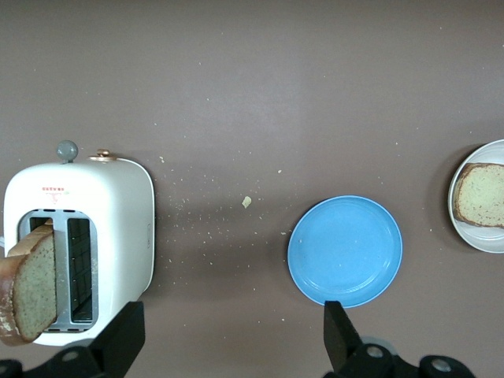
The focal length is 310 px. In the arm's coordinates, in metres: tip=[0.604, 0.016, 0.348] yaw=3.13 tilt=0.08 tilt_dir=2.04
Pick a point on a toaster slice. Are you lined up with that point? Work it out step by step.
Toaster slice: pixel (31, 287)
Going straight down, the gripper lands at: (241, 196)
Offset right in the image ≈ -0.217 m
Offset up in the image ≈ -0.057 m
Image right, in the arm's axes = (cos(yaw), sin(yaw)) = (cos(3.13), sin(3.13)) = (-1.000, 0.012)
Image up, in the arm's axes = (-sin(yaw), cos(yaw)) = (-0.012, -1.000)
Move = offset right * image right + offset up * image up = -0.217 * (-1.000, 0.012) + (-0.057) * (-0.012, -1.000) = (0.218, 0.054) m
New position = tip + move = (0.604, 0.016) + (0.218, 0.054) = (0.822, 0.070) m
Distance to move = sqrt(0.218^2 + 0.054^2) = 0.225 m
Lined up (within 0.02 m)? 0.225 >= 0.02, so no
